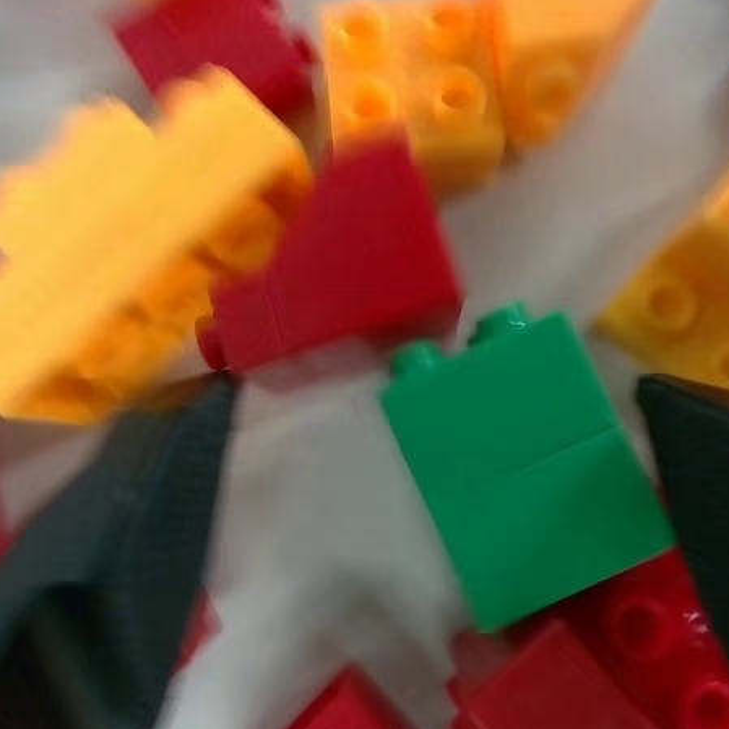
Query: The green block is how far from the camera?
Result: 9.0 centimeters
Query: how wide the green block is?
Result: 2.9 centimeters
